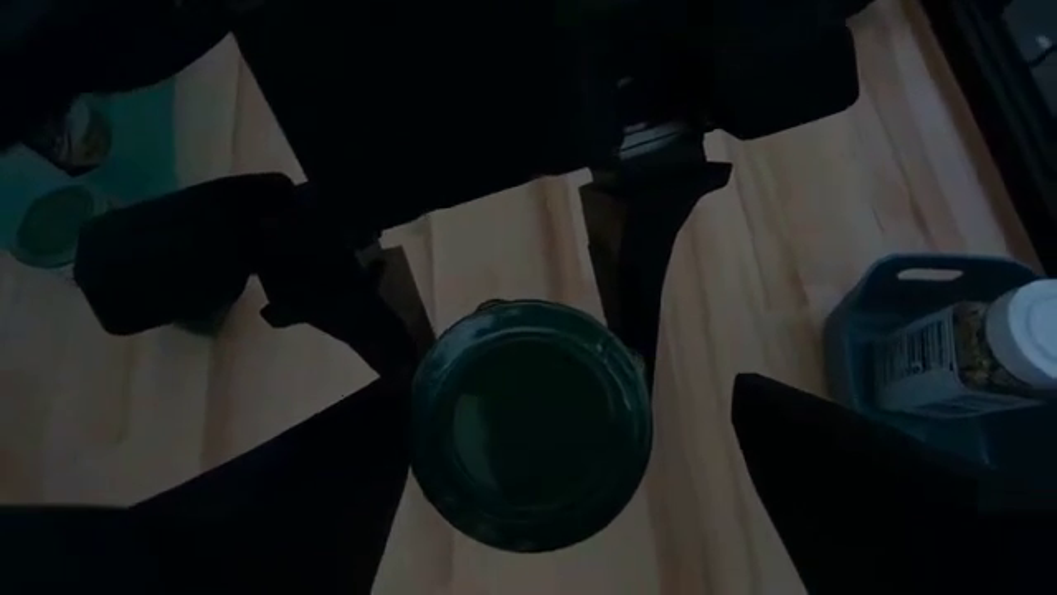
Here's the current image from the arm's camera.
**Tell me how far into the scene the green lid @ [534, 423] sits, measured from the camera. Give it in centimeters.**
Around 9.7 centimeters.

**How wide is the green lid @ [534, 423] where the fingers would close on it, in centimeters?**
Around 4.3 centimeters.

